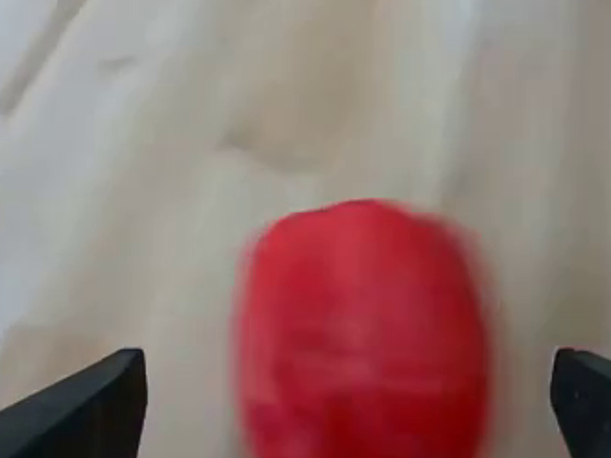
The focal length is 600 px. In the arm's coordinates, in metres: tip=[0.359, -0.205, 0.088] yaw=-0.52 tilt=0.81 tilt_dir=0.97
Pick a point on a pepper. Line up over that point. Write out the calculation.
Pepper: pixel (368, 357)
Spot straight below the gripper: (322, 432)
Error right in the picture ≈ 0.013 m
Error up in the picture ≈ 0.020 m
Picture right, in the arm's axes = (cos(yaw), sin(yaw)) = (cos(-0.52), sin(-0.52)) = (0.868, -0.497)
Picture up, in the arm's axes = (-sin(yaw), cos(yaw)) = (0.497, 0.868)
Move = error right × picture right + error up × picture up = 0.013 × (0.868, -0.497) + 0.020 × (0.497, 0.868) = (0.021, 0.011) m
Goal = tip + move = (0.359, -0.205) + (0.021, 0.011) = (0.380, -0.194) m
Distance to move = √(0.021² + 0.011²) = 0.024 m
Lined up before moving (within 0.02 m)? 0.024 ≥ 0.02, so no
